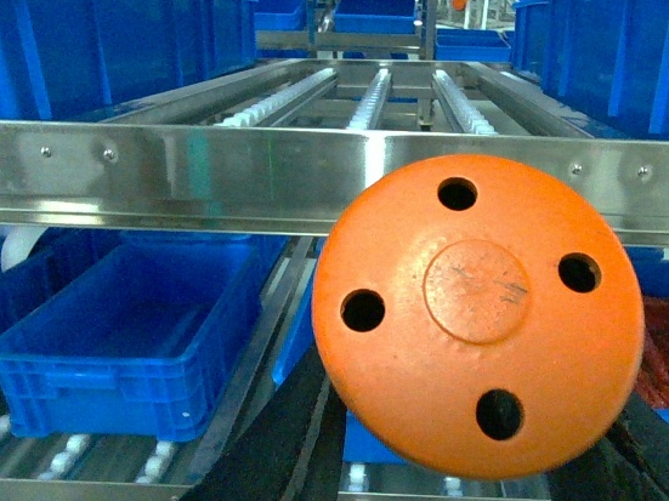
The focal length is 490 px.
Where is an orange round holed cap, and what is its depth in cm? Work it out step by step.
Pixel: (478, 319)
Opposite edges: (313, 317), (642, 317)
Apparent span = 642 - 313 = 329 px
Physical span ≈ 4.5 cm
Depth = focal length * physical span / apparent span = 490 * 4.5 / 329 = 6.7 cm
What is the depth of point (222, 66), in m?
0.983
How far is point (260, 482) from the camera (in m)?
0.060
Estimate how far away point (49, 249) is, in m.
1.053
